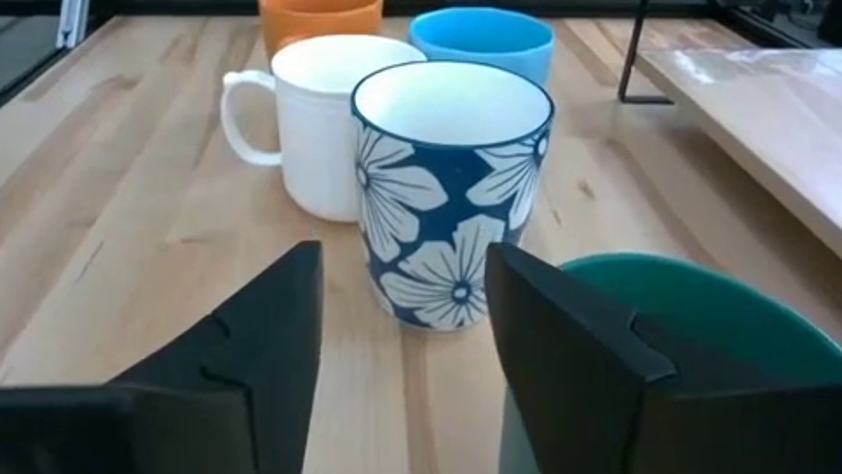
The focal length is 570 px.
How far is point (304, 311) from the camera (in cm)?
7.9
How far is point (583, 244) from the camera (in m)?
0.321
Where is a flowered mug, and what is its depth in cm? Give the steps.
Location: (450, 117)
Edges: (453, 63), (453, 328)
Size in the image = 328 - 63 = 265 px
True size ≈ 12.3 cm
Depth = focal length * true size / size in the image = 570 * 12.3 / 265 = 26.5 cm
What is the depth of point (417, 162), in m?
0.208
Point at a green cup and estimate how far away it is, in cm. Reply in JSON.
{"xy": [706, 304], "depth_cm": 15.4}
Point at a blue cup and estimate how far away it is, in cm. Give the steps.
Location: (494, 37)
Edges: (413, 22), (552, 54)
Size in the image = sqrt((552 - 413)^2 + (54 - 22)^2) = 143 px
True size ≈ 8.7 cm
Depth = focal length * true size / size in the image = 570 * 8.7 / 143 = 34.7 cm
